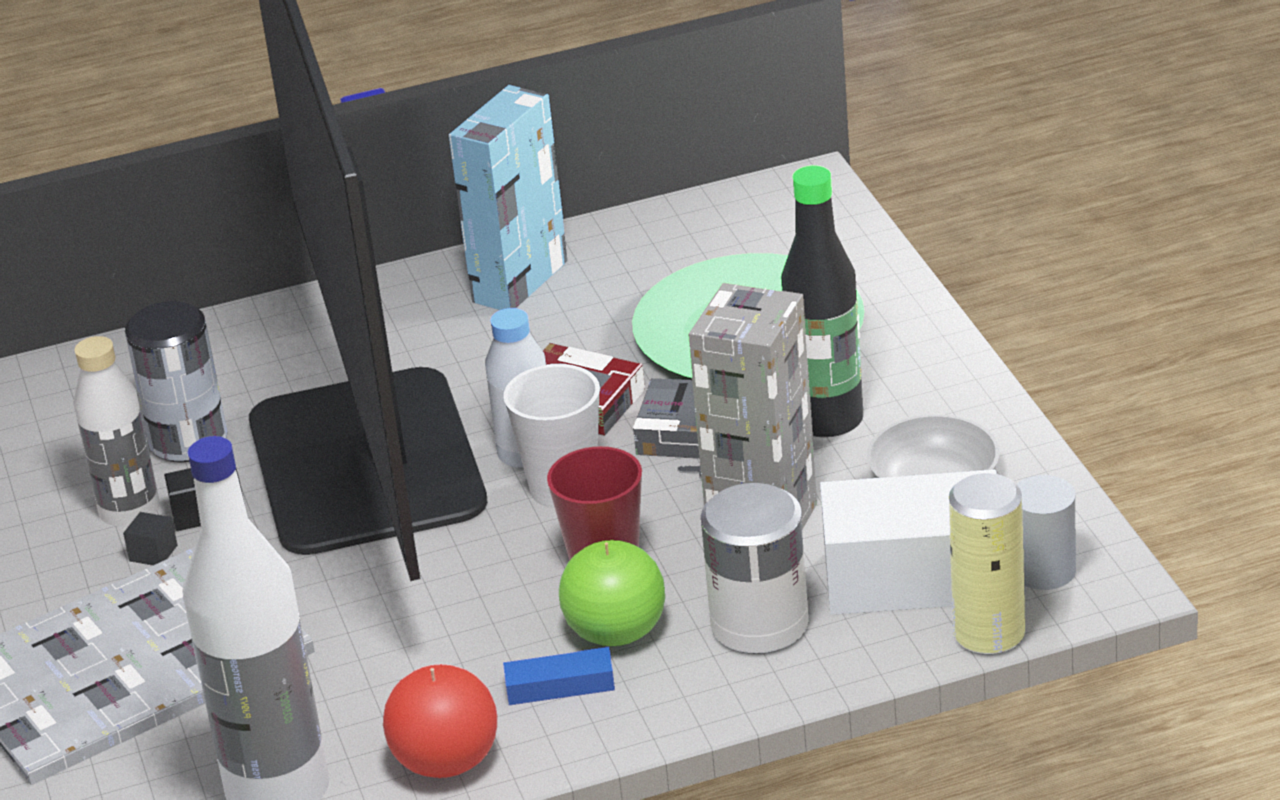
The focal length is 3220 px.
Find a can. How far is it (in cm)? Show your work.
Location: (755, 568)
Edge pixels: (748, 483), (760, 653)
Span in pixels = sqrt((760 - 748)**2 + (653 - 483)**2) = 170 px
Actual span ~ 12.8 cm
Depth = focal length * actual span / span in pixels = 3220 * 12.8 / 170 = 242.4 cm
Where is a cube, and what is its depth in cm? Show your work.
Location: (150, 538)
Edge pixels: (144, 512), (155, 563)
Span in pixels = sqrt((155 - 144)**2 + (563 - 512)**2) = 52 px
Actual span ~ 4.2 cm
Depth = focal length * actual span / span in pixels = 3220 * 4.2 / 52 = 260.1 cm
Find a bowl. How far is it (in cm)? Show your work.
Location: (932, 447)
Edge pixels: (868, 448), (995, 439)
Span in pixels = sqrt((995 - 868)**2 + (448 - 439)**2) = 127 px
Actual span ~ 10.1 cm
Depth = focal length * actual span / span in pixels = 3220 * 10.1 / 127 = 256.1 cm
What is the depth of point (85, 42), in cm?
461.0
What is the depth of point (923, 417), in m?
2.586
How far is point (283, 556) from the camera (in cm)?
255.1
